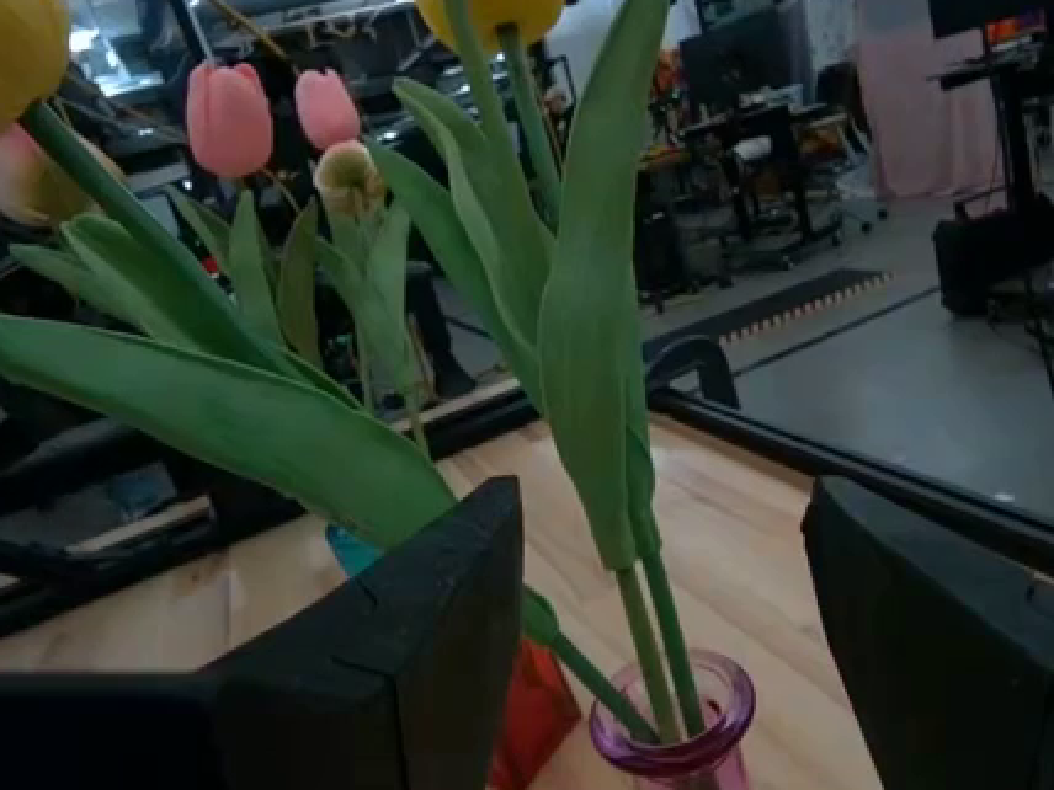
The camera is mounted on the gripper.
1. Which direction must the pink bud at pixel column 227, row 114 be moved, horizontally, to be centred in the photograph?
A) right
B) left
A
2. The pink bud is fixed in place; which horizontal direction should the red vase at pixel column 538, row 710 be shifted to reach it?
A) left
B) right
A
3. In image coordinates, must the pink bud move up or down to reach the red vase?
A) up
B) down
B
